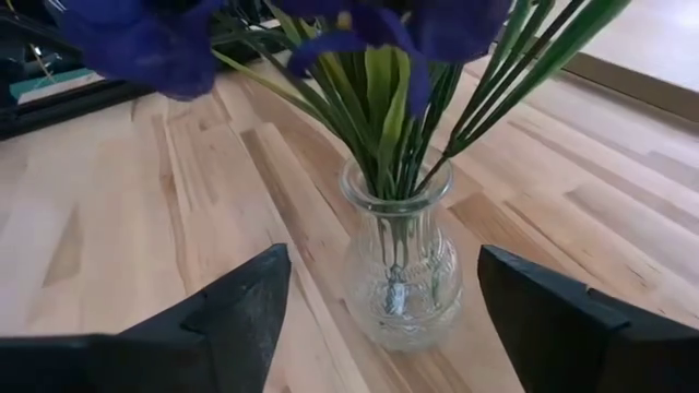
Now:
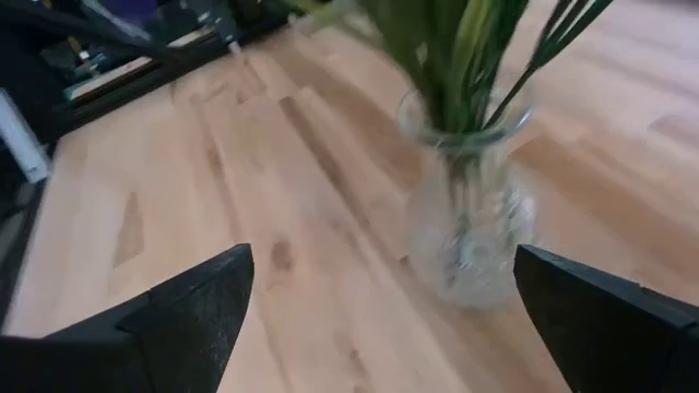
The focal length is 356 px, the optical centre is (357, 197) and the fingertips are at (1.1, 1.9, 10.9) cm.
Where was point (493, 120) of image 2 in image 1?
[420, 189]
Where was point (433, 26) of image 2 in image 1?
[367, 117]
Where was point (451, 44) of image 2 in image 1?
[380, 133]
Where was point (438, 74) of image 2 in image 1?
[370, 151]
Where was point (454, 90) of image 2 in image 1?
[383, 165]
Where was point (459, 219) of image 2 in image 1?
[390, 269]
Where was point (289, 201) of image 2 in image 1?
[240, 233]
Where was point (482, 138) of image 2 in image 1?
[409, 203]
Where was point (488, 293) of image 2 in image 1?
[414, 337]
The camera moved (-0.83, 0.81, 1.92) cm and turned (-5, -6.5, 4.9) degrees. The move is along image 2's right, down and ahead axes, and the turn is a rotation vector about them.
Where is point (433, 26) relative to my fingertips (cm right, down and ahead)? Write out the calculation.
Match in image 1: (367, 117)
Lens distortion: small
Corrected for the turn = (367, 117) rotated by (5, 6.5, -4.9) degrees = (400, 80)
Shift in y = 80 - 26 = 54 px
Pixels from centre = 80 - 197 = -117 px
Depth = (focal length · move down - pixels from centre · move ahead) / shift = (356 · 0.81 - (-117) · 1.92) / 54 = (288.36 - (-224.64)) / 54 = 513 / 54 = 9.5 cm
Right of the camera = (x - centre x) · depth / focal length = (433 - 357) · 9.5 / 356 = 2.0 cm
Down from the camera = (y - centre y) · depth / focal length = (26 - 197) · 9.5 / 356 = -4.6 cm
Offset = (right, down, depth) - fingertips = (2.0, -4.6, 9.5) - (1.1, 1.9, 10.9) = (0.9, -6.5, -1.4) cm
Between the fingers? no
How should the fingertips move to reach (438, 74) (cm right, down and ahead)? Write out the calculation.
Match in image 1: (370, 151)
Lens distortion: small
Corrected for the turn = (370, 151) rotated by (5, 6.5, -4.9) degrees = (406, 116)
Shift in y = 116 - 74 = 42 px
Pixels from centre = 116 - 197 = -81 px
Depth = (focal length · move down - pixels from centre · move ahead) / shift = (356 · 0.81 - (-81) · 1.92) / 42 = (288.36 - (-155.52)) / 42 = 443.88 / 42 = 10.6 cm
Right of the camera = (x - centre x) · depth / focal length = (438 - 357) · 10.6 / 356 = 2.4 cm
Down from the camera = (y - centre y) · depth / focal length = (74 - 197) · 10.6 / 356 = -3.7 cm
Offset = (right, down, depth) - fingertips = (2.4, -3.7, 10.6) - (1.1, 1.9, 10.9) = (1.3, -5.6, -0.3) cm
Between the fingers? no
